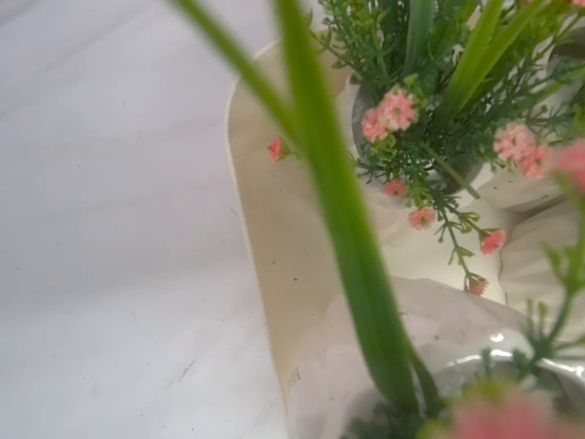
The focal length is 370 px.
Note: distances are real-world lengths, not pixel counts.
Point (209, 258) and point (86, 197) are eighty-five millimetres apart.
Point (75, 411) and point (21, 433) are twenty-nine millimetres apart.
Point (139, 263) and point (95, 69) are one hundred twenty-six millimetres apart.
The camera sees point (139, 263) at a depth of two hundred forty-four millimetres.
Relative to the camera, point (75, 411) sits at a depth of two hundred twenty-four millimetres.
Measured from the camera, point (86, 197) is two hundred fifty-two millimetres away.
